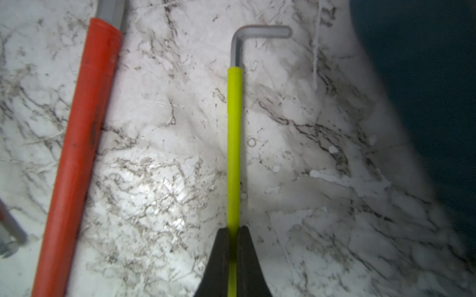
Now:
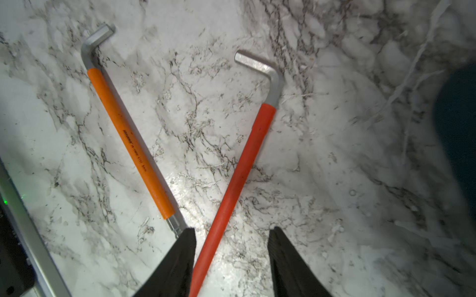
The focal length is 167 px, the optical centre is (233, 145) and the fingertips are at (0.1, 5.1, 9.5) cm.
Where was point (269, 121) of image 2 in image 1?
[110, 50]
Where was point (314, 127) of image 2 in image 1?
[187, 53]
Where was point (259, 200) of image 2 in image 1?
[124, 177]
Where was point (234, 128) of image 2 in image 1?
[69, 73]
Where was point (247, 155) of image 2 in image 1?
[80, 108]
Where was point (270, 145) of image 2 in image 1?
[127, 91]
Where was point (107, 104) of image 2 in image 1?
out of view
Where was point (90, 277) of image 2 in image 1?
out of view
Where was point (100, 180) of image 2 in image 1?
out of view
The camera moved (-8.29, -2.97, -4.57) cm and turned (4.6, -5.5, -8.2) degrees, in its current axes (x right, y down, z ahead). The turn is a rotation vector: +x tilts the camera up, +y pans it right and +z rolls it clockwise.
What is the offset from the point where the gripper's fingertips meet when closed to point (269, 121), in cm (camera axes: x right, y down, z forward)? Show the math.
Match in image 1: (110, 50)
Lens distortion: small
Without the rotation = (110, 50) rotated by (-4.6, 5.5, 8.2) degrees = (150, 58)
Parallax in x = 150 - 269 = -119 px
Pixels from centre = 150 - 233 = -83 px
Depth = (focal length * move right - pixels from centre * move ahead) / parallax = (167 * (-8.29) - (-83) * (-4.57)) / (-119) = (-1384.43 - 379.31) / (-119) = -1763.74 / (-119) = 14.8 cm
Right of the camera = (x - centre x) * depth / focal length = (269 - 233) * 14.8 / 167 = 3.2 cm
Down from the camera = (y - centre y) * depth / focal length = (121 - 145) * 14.8 / 167 = -2.1 cm
From the fingertips = (right, down, depth) - fingertips = (3.2, -2.1, 14.8) - (0.1, 5.1, 9.5) = (3.1, -7.2, 5.3) cm
Between the fingers? no
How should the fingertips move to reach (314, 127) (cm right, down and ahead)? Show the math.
Match in image 1: (187, 53)
Lens distortion: small
Without the rotation = (187, 53) rotated by (-4.6, 5.5, 8.2) degrees = (217, 67)
Parallax in x = 217 - 314 = -97 px
Pixels from centre = 217 - 233 = -16 px
Depth = (focal length * move right - pixels from centre * move ahead) / parallax = (167 * (-8.29) - (-16) * (-4.57)) / (-97) = (-1384.43 - 73.12) / (-97) = -1457.55 / (-97) = 15.0 cm
Right of the camera = (x - centre x) * depth / focal length = (314 - 233) * 15.0 / 167 = 7.3 cm
Down from the camera = (y - centre y) * depth / focal length = (127 - 145) * 15.0 / 167 = -1.6 cm
From the fingertips = (right, down, depth) - fingertips = (7.3, -1.6, 15.0) - (0.1, 5.1, 9.5) = (7.2, -6.7, 5.5) cm
Between the fingers? no
